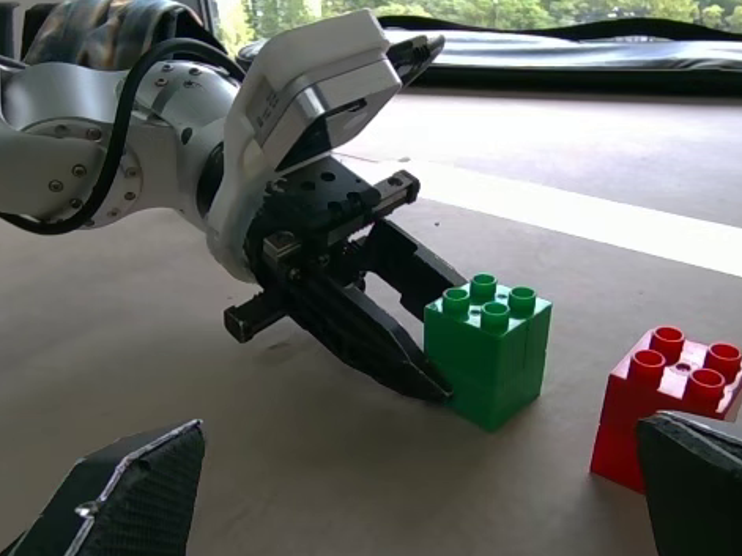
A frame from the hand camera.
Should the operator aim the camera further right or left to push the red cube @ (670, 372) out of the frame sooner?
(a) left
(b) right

(a)

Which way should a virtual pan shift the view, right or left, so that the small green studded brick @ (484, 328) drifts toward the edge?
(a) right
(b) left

(b)

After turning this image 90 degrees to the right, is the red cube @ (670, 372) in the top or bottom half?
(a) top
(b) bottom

(b)

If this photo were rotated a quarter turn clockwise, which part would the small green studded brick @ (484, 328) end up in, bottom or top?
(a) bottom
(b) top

(a)

